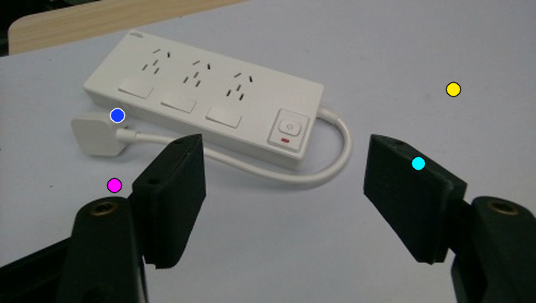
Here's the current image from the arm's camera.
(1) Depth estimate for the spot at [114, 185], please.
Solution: I'd say 23.6 centimeters.
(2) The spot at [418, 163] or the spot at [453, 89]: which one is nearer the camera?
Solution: The spot at [418, 163] is closer to the camera.
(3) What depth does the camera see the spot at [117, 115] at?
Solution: Close to 23.2 centimeters.
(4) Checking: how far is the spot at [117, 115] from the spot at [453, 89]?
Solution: Approximately 33.9 centimeters.
